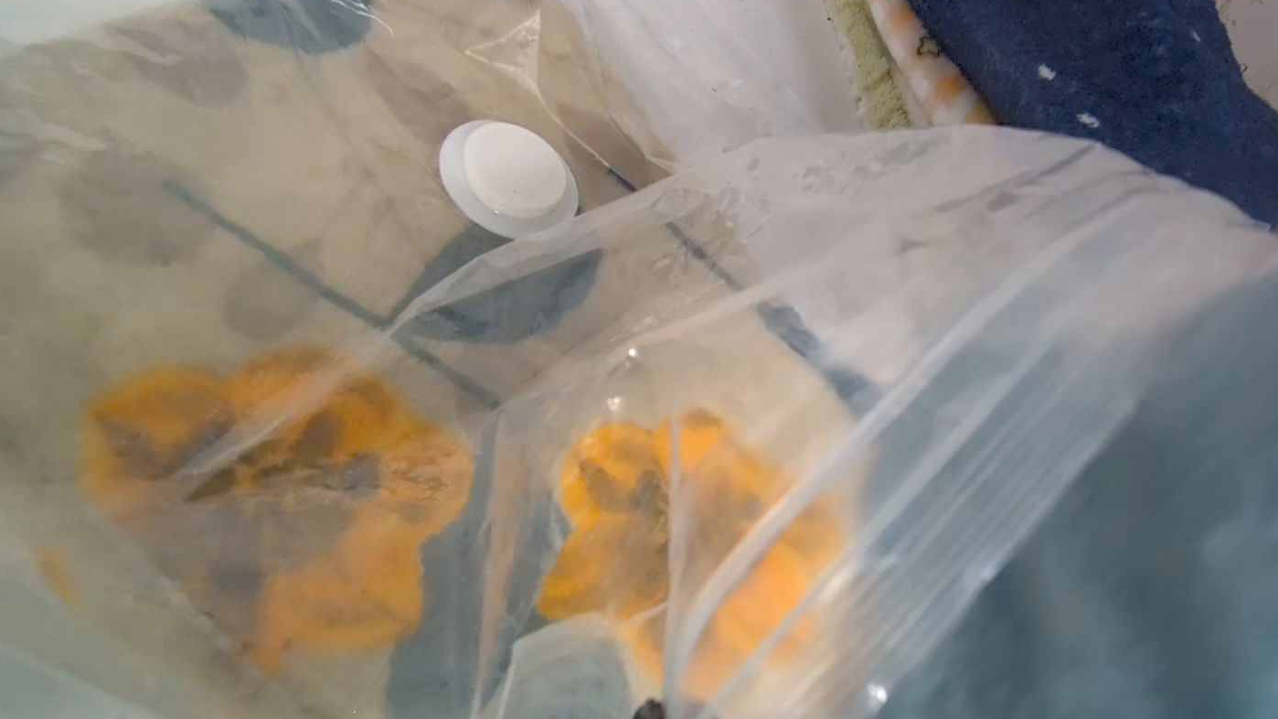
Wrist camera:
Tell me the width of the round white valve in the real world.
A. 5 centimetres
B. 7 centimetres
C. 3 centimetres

A

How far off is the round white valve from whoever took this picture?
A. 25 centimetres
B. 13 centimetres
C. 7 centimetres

A

